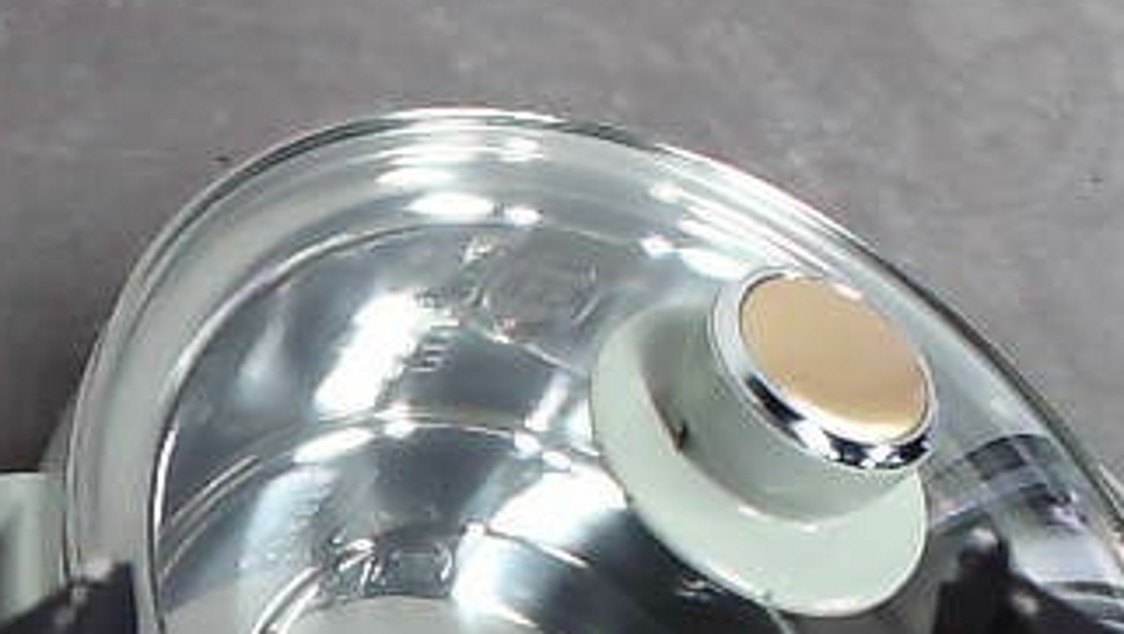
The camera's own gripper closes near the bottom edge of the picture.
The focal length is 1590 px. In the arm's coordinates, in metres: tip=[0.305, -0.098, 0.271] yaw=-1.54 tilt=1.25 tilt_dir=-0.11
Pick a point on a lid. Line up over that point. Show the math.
Lid: at (540, 478)
Spot straight below the gripper: below the picture
Error right in the picture ~ 0.072 m
Error up in the picture ~ 0.192 m
Picture right, in the arm's axes = (cos(yaw), sin(yaw)) = (cos(-1.54), sin(-1.54)) = (0.031, -1.000)
Picture up, in the arm's axes = (-sin(yaw), cos(yaw)) = (1.000, 0.031)
Move = error right * picture right + error up * picture up = 0.072 * (0.031, -1.000) + 0.192 * (1.000, 0.031) = (0.194, -0.066) m
New position = tip + move = (0.305, -0.098) + (0.194, -0.066) = (0.499, -0.164) m
Length of the move = sqrt(0.194**2 + (-0.066)**2) = 0.205 m
Lined up before the move (within 0.02 m)? 0.205 >= 0.02, so no
